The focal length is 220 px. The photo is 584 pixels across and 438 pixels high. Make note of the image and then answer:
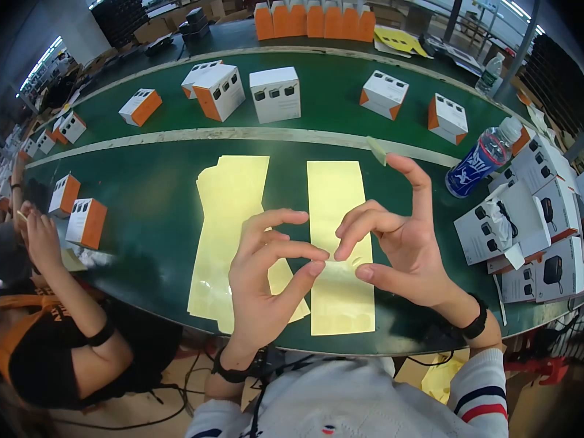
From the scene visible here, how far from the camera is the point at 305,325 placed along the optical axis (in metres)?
0.330

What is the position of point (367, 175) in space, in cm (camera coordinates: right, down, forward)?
(14.9, -8.5, 41.7)

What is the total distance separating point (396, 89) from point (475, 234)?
1.256ft

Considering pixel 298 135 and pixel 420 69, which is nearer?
pixel 298 135

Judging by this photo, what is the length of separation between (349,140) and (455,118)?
31.1 centimetres

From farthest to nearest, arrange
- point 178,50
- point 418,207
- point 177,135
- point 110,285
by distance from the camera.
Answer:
1. point 178,50
2. point 177,135
3. point 110,285
4. point 418,207

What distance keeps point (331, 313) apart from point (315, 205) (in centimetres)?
19.0

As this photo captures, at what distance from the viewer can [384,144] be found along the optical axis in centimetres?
43.8

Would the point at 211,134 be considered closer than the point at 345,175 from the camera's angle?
No

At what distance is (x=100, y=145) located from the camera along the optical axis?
1.687 ft

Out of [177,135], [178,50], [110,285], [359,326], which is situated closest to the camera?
[359,326]

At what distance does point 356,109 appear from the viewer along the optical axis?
52.5 cm

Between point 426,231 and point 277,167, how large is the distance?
0.326 metres

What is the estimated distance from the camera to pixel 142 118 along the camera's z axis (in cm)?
51.4

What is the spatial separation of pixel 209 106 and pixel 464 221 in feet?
1.967

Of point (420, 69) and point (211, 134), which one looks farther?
point (420, 69)

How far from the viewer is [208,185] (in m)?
0.426

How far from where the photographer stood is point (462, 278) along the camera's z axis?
0.343m

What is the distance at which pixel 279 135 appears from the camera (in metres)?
0.464

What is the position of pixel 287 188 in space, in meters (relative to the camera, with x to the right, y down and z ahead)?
(-0.008, -0.056, 0.418)

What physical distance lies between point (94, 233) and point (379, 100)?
0.747 m

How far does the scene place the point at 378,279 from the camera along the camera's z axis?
0.524 ft

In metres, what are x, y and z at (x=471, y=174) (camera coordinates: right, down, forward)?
(0.349, -0.090, 0.324)
